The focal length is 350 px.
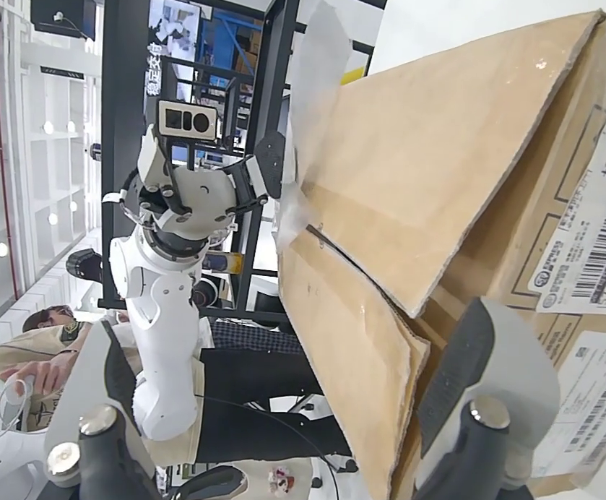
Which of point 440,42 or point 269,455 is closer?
point 440,42

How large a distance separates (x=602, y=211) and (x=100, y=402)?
7.36 inches

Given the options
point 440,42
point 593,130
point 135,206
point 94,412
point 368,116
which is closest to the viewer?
point 94,412

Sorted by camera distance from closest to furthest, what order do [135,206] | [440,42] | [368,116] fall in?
[368,116] → [135,206] → [440,42]

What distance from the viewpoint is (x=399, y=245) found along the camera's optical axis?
16.9cm

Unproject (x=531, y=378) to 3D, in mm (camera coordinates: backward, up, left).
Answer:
(-76, -30, -52)

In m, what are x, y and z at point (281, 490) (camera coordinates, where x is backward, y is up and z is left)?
(-1.195, -0.891, 0.084)

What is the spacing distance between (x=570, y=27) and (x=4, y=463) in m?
0.694

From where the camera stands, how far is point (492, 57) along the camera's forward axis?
15.4 centimetres

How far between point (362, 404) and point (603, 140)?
16.9 centimetres

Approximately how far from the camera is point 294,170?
322 mm

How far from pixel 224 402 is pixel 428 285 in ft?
2.994

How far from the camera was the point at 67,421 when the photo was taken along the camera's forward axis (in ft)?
0.258

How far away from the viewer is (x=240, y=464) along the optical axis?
1186mm

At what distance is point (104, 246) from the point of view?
2.541 feet

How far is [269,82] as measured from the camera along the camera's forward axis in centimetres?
78.7

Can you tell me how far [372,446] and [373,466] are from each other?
1.2 cm

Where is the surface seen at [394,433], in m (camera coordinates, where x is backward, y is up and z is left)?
(-0.160, -0.089, -0.043)

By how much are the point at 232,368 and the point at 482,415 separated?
99.0cm

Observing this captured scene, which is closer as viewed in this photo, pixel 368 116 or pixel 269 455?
pixel 368 116

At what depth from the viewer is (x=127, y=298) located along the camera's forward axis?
0.419 metres

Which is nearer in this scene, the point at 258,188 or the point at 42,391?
the point at 258,188

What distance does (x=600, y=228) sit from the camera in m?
0.140
